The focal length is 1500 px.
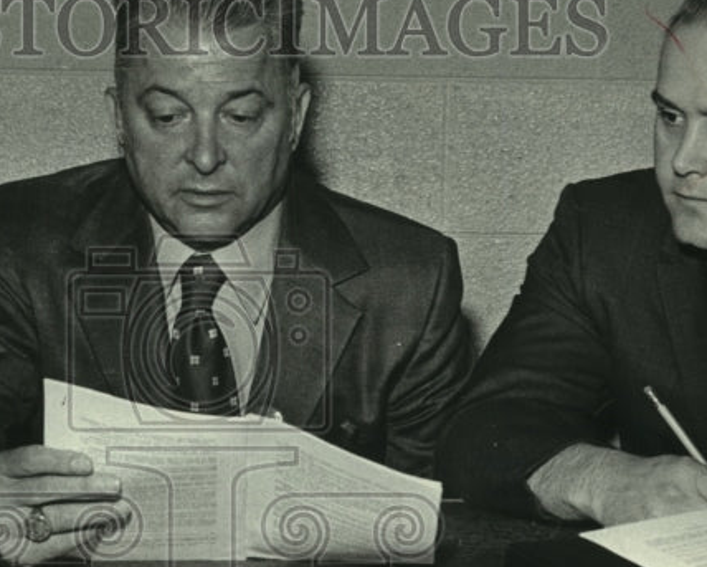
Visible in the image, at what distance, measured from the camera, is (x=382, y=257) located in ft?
8.94

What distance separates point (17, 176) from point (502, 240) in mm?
1033

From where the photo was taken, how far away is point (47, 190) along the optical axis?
9.03ft

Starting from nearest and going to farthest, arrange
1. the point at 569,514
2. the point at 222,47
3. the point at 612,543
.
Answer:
the point at 612,543
the point at 569,514
the point at 222,47

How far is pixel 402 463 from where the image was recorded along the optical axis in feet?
8.97

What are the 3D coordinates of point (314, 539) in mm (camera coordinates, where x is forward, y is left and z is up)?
(1866, 48, -320)

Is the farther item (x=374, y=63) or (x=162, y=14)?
(x=374, y=63)

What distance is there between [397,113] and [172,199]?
2.31ft

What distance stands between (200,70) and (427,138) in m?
0.75

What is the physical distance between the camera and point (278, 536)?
1.87 metres

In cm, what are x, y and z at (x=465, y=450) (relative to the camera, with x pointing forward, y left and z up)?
(238, -17, -26)

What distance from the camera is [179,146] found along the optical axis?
2.60 m

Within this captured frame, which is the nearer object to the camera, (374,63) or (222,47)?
(222,47)

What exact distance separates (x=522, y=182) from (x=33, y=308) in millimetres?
1128

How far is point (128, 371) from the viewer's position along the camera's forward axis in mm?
2640

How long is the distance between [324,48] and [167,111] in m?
0.63

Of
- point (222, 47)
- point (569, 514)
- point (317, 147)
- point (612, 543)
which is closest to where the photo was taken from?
point (612, 543)

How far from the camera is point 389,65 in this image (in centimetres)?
316

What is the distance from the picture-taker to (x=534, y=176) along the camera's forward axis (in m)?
3.24

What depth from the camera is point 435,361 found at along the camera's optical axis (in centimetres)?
273

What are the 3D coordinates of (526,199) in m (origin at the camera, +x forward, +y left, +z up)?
(3.24, -0.36, 0.18)

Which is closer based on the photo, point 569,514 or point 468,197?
point 569,514

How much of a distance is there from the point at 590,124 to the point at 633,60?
16cm
